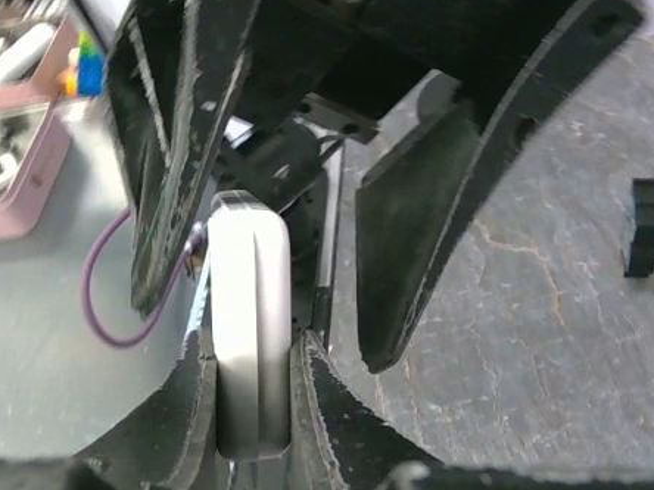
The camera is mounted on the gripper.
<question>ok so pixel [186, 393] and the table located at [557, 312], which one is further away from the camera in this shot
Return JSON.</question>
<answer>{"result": "table located at [557, 312]"}</answer>
